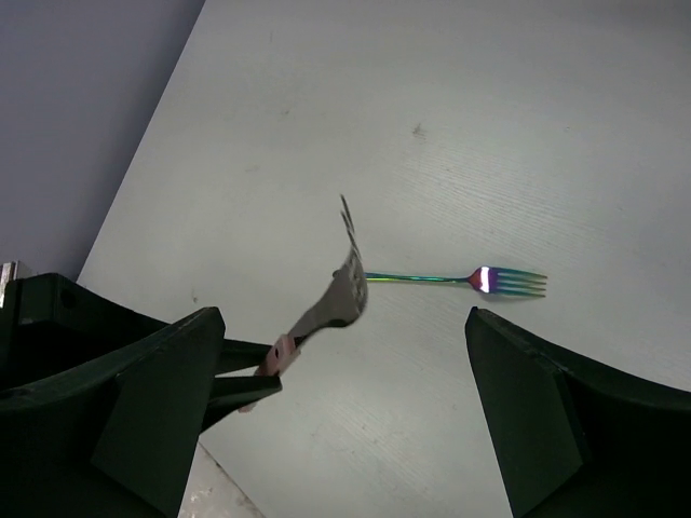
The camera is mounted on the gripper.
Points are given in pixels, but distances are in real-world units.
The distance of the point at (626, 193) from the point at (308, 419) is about 36.1 cm.
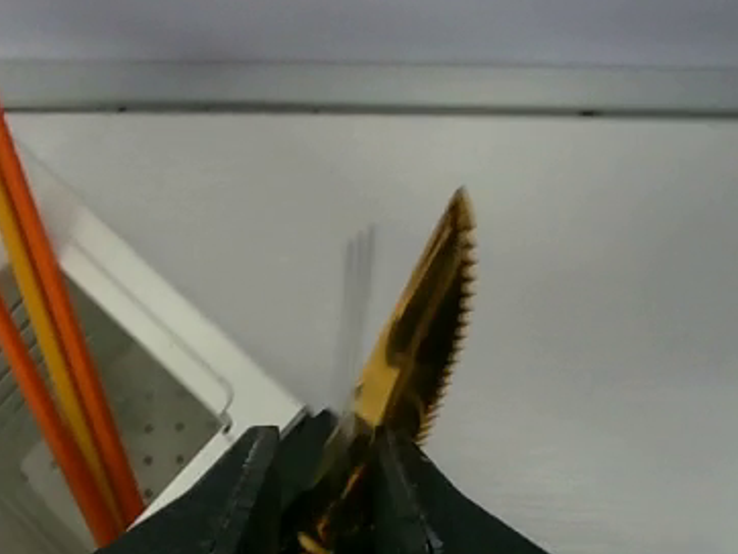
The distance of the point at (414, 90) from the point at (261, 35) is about 7.3 cm.
